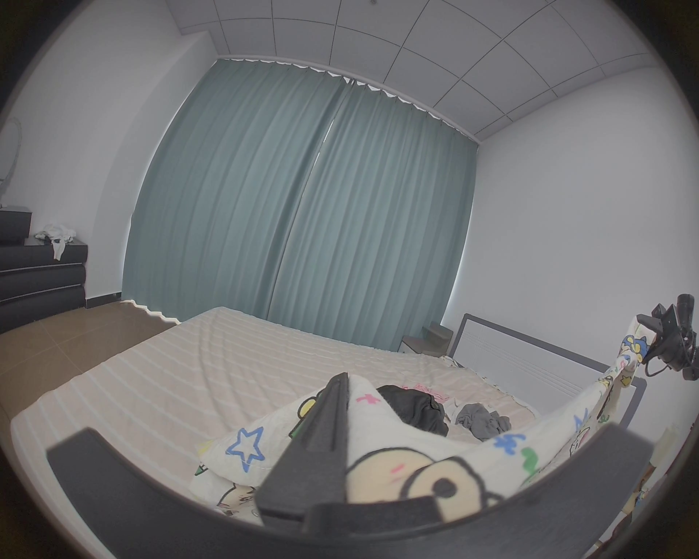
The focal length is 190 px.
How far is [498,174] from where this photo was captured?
1456 millimetres

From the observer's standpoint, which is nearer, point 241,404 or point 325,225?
point 241,404

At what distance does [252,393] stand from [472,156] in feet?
9.525

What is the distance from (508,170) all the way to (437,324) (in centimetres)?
174.0

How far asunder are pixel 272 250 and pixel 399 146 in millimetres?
1558

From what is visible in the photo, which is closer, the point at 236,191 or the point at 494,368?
the point at 494,368

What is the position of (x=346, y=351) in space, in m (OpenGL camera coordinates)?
(-0.016, -0.487, -1.201)

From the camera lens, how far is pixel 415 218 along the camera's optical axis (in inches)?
66.38

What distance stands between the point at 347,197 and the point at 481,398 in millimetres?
1696

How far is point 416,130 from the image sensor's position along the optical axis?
1.616m

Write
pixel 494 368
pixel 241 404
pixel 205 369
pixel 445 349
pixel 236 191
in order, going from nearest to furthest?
pixel 241 404, pixel 205 369, pixel 494 368, pixel 236 191, pixel 445 349

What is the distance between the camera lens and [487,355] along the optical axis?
1.170 meters

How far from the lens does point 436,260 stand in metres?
1.783

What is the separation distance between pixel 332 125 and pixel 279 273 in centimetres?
145.8

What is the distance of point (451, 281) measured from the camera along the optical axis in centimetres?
183.7

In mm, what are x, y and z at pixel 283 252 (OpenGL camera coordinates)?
(-534, 209, -1482)

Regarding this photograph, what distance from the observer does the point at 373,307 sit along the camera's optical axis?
5.522 ft

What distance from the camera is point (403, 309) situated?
1769mm

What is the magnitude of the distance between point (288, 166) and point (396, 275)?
4.456 ft

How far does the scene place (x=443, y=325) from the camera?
5.951 ft

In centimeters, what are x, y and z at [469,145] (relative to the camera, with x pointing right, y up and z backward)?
(147.8, 163.6, -175.6)

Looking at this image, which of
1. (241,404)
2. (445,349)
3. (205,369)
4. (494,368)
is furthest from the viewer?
(445,349)

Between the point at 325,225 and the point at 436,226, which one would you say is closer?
the point at 325,225
